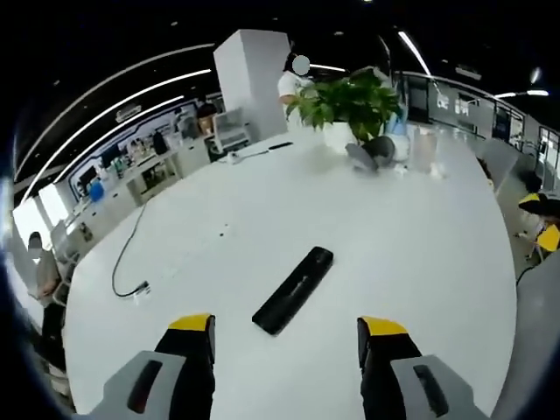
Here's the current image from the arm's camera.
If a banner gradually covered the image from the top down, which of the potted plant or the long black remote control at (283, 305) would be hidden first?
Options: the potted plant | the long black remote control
the potted plant
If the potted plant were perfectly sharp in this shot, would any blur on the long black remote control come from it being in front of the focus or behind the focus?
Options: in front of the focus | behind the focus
in front of the focus
